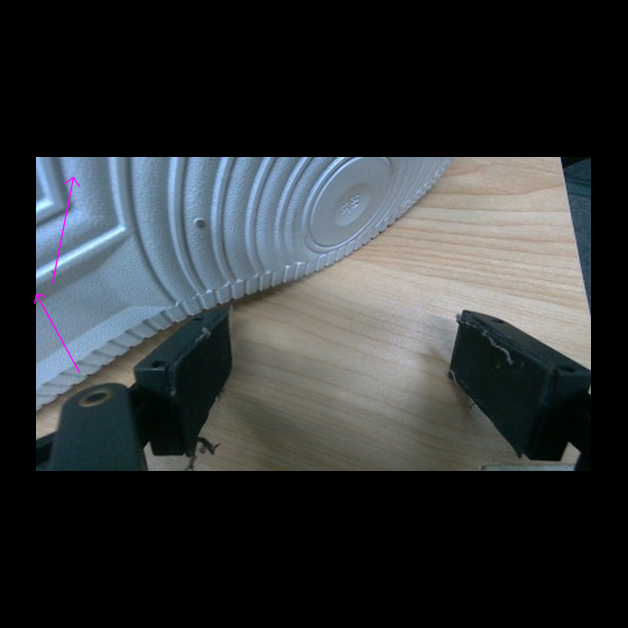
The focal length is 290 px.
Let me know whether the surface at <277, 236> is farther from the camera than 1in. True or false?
true
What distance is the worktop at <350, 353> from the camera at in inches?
4.1in
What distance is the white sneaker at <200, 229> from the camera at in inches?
2.7in
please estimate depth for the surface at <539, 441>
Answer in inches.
2.4in
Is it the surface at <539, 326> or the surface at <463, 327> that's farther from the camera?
the surface at <539, 326>
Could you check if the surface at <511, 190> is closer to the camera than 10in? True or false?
true
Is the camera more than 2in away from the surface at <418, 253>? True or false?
true
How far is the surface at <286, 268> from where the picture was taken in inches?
4.0in
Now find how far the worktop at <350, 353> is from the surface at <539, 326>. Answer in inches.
3.0in
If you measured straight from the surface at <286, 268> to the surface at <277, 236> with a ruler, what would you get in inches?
0.7in
